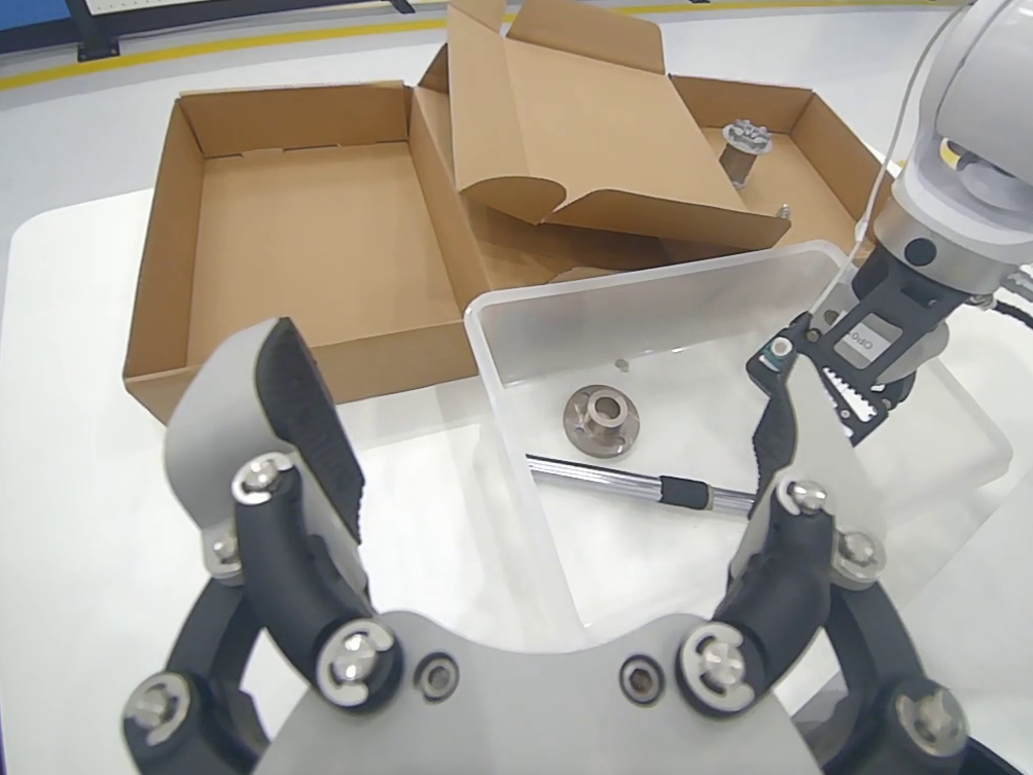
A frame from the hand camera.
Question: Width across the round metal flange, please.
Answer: 5.8cm

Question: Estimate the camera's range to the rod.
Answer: 33.5cm

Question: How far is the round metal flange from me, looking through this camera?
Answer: 37.4cm

